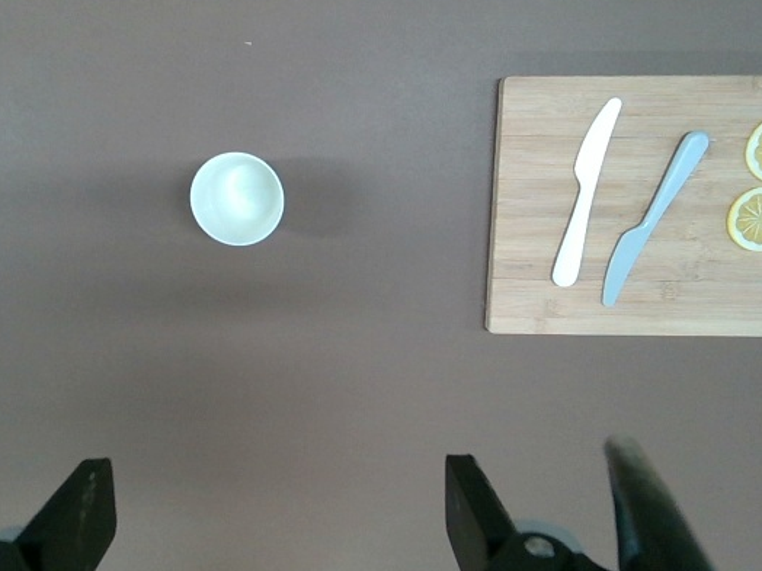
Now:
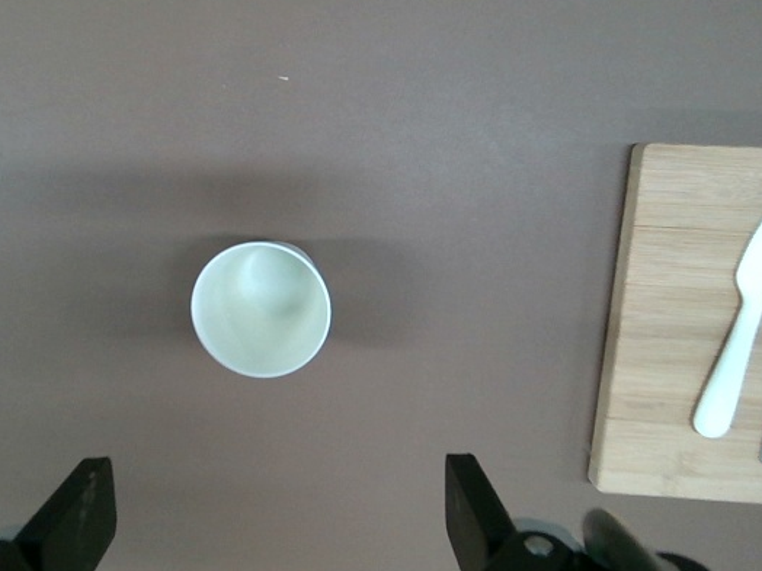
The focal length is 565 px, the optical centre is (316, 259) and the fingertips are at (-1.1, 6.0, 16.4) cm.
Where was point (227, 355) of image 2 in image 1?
[213, 231]
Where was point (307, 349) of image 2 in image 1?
[267, 226]
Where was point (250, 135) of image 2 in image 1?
[227, 86]
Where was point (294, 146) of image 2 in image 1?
[258, 92]
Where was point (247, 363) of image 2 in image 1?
[227, 237]
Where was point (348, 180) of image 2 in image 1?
[298, 115]
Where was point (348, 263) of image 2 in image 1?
[301, 175]
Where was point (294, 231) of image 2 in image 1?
[262, 154]
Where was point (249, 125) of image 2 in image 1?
[225, 78]
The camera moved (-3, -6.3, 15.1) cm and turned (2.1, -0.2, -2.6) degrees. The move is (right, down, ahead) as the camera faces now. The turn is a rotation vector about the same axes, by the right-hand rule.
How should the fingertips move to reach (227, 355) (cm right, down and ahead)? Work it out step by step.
Same point in image 1: (213, 231)
Lens distortion: small
Without the rotation = (213, 231) rotated by (-2.1, 0.2, 2.6) degrees = (216, 247)
Shift in y = 247 − 355 = -108 px
Pixels from centre = 247 − 259 = -12 px
Depth = (focal length × move down − pixels from centre × move ahead) ÷ shift = (565 × (-6.3) − (-12) × 15.1) ÷ (-108) = (-3559.5 − (-181.2)) ÷ (-108) = -3378.3 ÷ (-108) = 31.3 cm
Right of the camera = (x − centre x) × depth ÷ focal length = (227 − 316) × 31.3 ÷ 565 = -4.9 cm
Down from the camera = (y − centre y) × depth ÷ focal length = (355 − 259) × 31.3 ÷ 565 = 5.3 cm
From the fingertips = (right, down, depth) − fingertips = (-4.9, 5.3, 31.3) − (-1.1, 6.0, 16.4) = (-3.8, -0.7, 14.9) cm
If I closed now, would that point be between the fingertips? no
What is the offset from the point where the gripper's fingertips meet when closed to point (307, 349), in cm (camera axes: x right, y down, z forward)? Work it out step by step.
Same point in image 1: (267, 226)
Lens distortion: small
Without the rotation = (267, 226) rotated by (-2.1, 0.2, 2.6) degrees = (270, 245)
Shift in y = 245 − 349 = -104 px
Pixels from centre = 245 − 259 = -14 px
Depth = (focal length × move down − pixels from centre × move ahead) ÷ shift = (565 × (-6.3) − (-14) × 15.1) ÷ (-104) = (-3559.5 − (-211.4)) ÷ (-104) = -3348.1 ÷ (-104) = 32.2 cm
Right of the camera = (x − centre x) × depth ÷ focal length = (307 − 316) × 32.2 ÷ 565 = -0.5 cm
Down from the camera = (y − centre y) × depth ÷ focal length = (349 − 259) × 32.2 ÷ 565 = 5.1 cm
From the fingertips = (right, down, depth) − fingertips = (-0.5, 5.1, 32.2) − (-1.1, 6.0, 16.4) = (0.6, -0.9, 15.8) cm
If I closed now, would that point be between the fingertips? no
